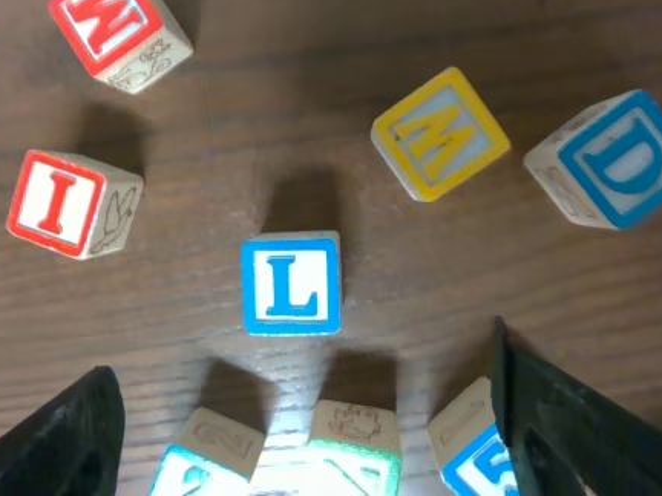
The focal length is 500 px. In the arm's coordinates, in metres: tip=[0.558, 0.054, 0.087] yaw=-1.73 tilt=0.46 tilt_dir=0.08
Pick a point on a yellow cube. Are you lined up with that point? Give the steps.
Yellow cube: pixel (437, 135)
Going straight down, the gripper lands at: (316, 333)
Error right in the image ≈ 0.036 m
Error up in the image ≈ 0.059 m
Image right, in the arm's axes = (cos(yaw), sin(yaw)) = (cos(-1.73), sin(-1.73)) = (-0.159, -0.987)
Image up, in the arm's axes = (-sin(yaw), cos(yaw)) = (0.987, -0.159)
Move = error right · image right + error up · image up = 0.036 · (-0.159, -0.987) + 0.059 · (0.987, -0.159) = (0.053, -0.045) m
Goal = tip + move = (0.558, 0.054) + (0.053, -0.045) = (0.611, 0.009) m
Length of the move = √(0.053² + (-0.045)²) = 0.070 m
Lined up (within 0.02 m)? 0.070 ≥ 0.02, so no
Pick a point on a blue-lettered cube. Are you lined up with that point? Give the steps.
Blue-lettered cube: pixel (290, 259)
Going straight down, the gripper lands at: (316, 333)
Error right in the image ≈ -0.008 m
Error up in the image ≈ 0.023 m
Image right, in the arm's axes = (cos(yaw), sin(yaw)) = (cos(-1.73), sin(-1.73)) = (-0.159, -0.987)
Image up, in the arm's axes = (-sin(yaw), cos(yaw)) = (0.987, -0.159)
Move = error right · image right + error up · image up = -0.008 · (-0.159, -0.987) + 0.023 · (0.987, -0.159) = (0.024, 0.004) m
Goal = tip + move = (0.558, 0.054) + (0.024, 0.004) = (0.582, 0.058) m
Length of the move = √(0.024² + 0.004²) = 0.024 m
Lined up (within 0.02 m)? 0.024 ≥ 0.02, so no
